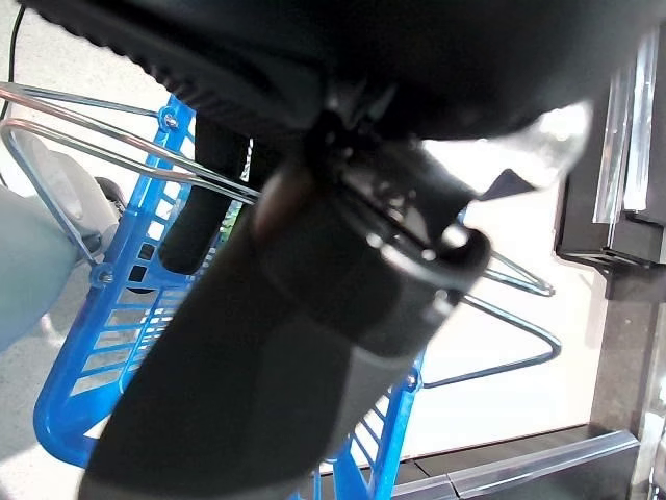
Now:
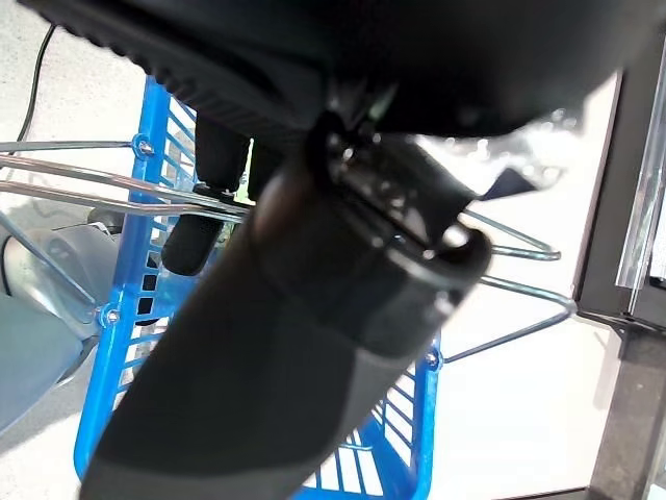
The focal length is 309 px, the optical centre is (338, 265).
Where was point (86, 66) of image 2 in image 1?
[60, 41]
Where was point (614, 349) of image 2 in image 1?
[600, 289]
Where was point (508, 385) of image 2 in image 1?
[500, 329]
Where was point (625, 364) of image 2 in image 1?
[612, 302]
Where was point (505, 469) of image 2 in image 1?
[505, 409]
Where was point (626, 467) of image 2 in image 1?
[622, 399]
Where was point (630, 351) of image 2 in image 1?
[615, 291]
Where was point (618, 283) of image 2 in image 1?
[596, 220]
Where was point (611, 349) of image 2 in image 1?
[597, 289]
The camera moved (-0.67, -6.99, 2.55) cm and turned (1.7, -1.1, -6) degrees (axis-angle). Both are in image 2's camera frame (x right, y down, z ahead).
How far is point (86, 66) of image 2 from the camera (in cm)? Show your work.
Match in image 1: (60, 41)
Lens distortion: too large to triangulate
Estimated depth ~ 41.3 cm
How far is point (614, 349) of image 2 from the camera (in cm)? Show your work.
Match in image 1: (600, 289)
Lens distortion: small
Corrected for the turn = (600, 289) rotated by (-1.7, 1.1, 6) degrees = (607, 327)
Disparity in y = 327 - 349 = -22 px
Pixels from centre = 327 - 265 = 62 px
Depth = (focal length * move down - pixels from centre * move ahead) / disparity = (309 * (-6.99) - 62 * 2.55) / (-22) = (-2159.91 - 158.1) / (-22) = -2318.01 / (-22) = 105.4 cm
